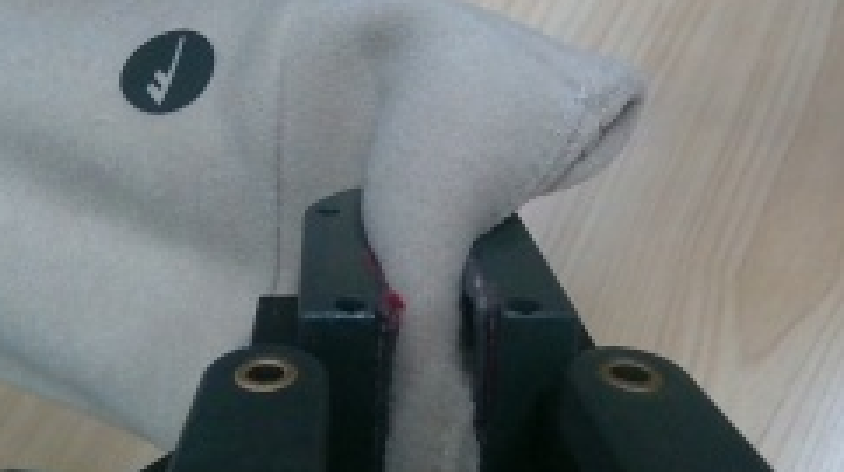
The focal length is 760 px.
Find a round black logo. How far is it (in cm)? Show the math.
Position in the image: (169, 64)
Edges: (134, 106), (201, 39)
Size in the image = sqrt((201 - 134)^2 + (106 - 39)^2) = 95 px
Physical size: about 1.7 cm
Depth = focal length * physical size / size in the image = 760 * 1.7 / 95 = 13.6 cm
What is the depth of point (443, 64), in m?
0.106
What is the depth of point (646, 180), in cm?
23.0
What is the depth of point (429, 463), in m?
0.084
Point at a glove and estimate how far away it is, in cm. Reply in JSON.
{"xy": [68, 92], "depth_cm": 14.0}
